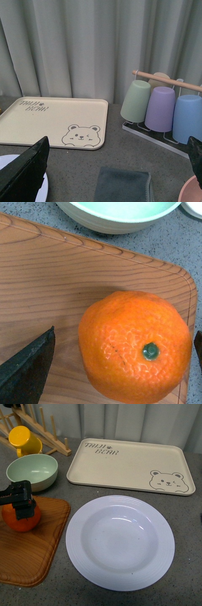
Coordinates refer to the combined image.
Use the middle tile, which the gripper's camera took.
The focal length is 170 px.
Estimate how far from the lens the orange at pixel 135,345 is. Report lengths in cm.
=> 8.2 cm
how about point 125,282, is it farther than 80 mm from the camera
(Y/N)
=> Y
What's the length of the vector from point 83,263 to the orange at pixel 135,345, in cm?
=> 10.1 cm
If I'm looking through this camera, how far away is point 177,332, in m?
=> 0.089 m
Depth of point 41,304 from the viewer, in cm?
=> 14.6 cm
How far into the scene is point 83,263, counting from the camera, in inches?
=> 6.2 in
